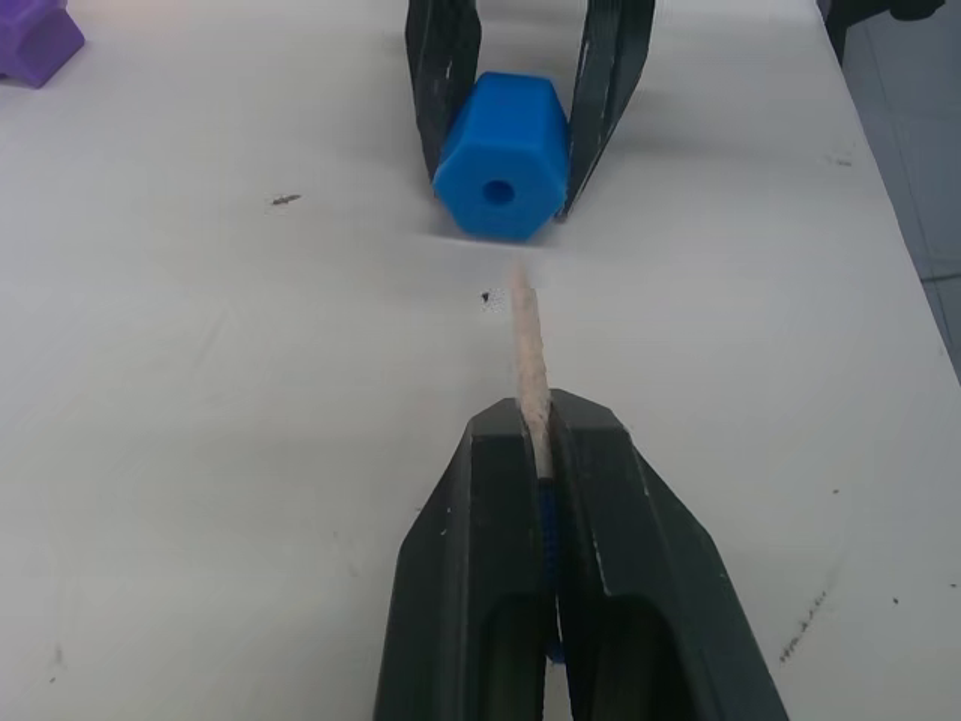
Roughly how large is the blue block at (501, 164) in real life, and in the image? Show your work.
Actual size ≈ 3.9 cm
Opposite edges: (493, 236), (513, 75)
Size in the image = √((513 − 493)² + (236 − 75)²) = 162 px
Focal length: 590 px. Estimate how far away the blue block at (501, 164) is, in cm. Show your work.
Depth = focal length × actual size ÷ size in the image = 590 × 3.9 ÷ 162 = 14.2 cm
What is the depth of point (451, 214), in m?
0.146
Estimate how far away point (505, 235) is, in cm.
14.9
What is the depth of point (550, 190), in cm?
13.6
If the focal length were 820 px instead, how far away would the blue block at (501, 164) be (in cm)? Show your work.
Depth = focal length × actual size ÷ size in the image = 820 × 3.9 ÷ 162 = 19.7 cm
